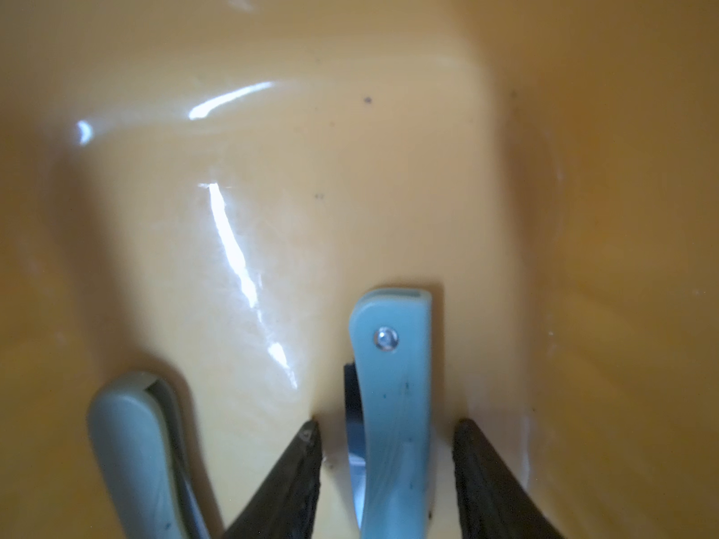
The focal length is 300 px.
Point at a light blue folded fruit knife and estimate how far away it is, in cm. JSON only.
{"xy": [394, 397], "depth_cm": 8.1}
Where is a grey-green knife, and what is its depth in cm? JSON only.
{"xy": [129, 457], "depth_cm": 8.8}
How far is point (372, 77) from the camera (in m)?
0.075
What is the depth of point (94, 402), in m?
0.085
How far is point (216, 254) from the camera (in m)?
0.084
